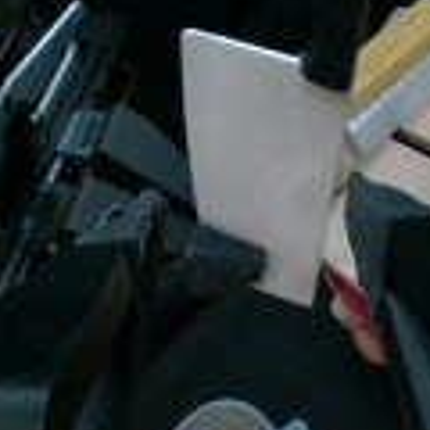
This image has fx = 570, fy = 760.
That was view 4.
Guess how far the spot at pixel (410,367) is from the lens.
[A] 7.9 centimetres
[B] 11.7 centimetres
[B] 11.7 centimetres

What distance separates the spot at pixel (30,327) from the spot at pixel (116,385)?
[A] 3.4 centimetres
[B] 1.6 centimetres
[A] 3.4 centimetres

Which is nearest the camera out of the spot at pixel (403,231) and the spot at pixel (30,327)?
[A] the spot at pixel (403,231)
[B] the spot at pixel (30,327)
[B] the spot at pixel (30,327)

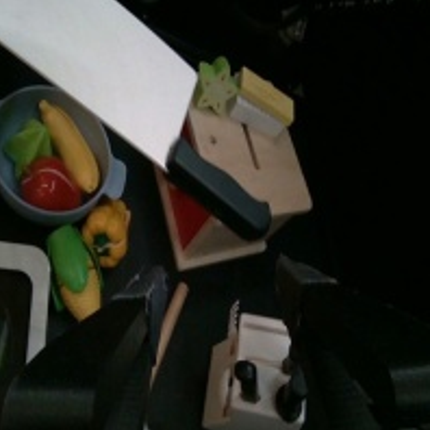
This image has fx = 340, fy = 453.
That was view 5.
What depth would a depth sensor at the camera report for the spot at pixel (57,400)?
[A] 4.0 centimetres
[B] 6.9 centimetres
[B] 6.9 centimetres

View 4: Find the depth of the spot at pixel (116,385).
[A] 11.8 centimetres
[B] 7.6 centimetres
[A] 11.8 centimetres

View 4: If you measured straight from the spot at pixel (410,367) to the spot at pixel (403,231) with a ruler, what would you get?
2.1 centimetres

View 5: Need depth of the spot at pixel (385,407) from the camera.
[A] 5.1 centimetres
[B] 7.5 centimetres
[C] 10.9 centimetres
[B] 7.5 centimetres

